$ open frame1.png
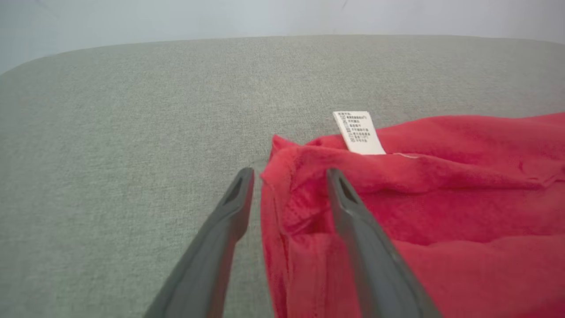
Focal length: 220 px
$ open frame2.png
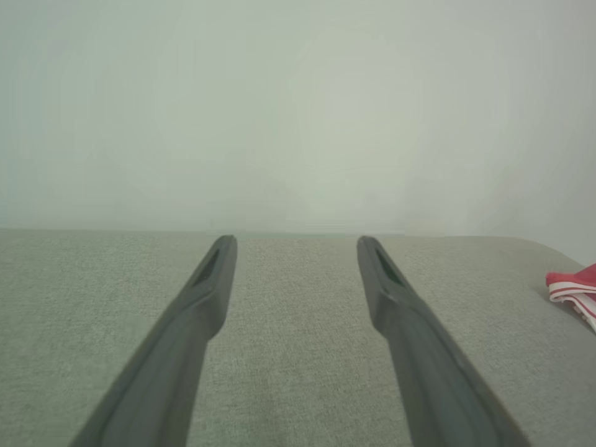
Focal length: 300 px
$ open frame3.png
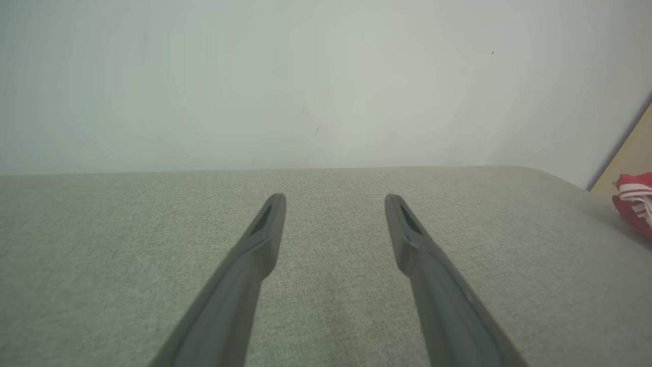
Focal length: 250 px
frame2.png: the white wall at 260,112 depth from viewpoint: 46.7 centimeters.
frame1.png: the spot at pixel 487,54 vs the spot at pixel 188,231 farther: The spot at pixel 487,54.
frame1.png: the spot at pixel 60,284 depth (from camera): 10.4 centimeters.
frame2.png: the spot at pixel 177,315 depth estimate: 7.2 centimeters.
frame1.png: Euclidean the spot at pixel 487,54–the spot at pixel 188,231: 42.4 centimeters.
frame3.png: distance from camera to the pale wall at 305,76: 43.4 centimeters.
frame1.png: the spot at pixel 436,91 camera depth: 21.2 centimeters.
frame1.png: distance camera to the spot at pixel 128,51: 26.4 centimeters.
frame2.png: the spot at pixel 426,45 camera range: 50.5 centimeters.
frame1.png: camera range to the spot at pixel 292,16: 44.8 centimeters.
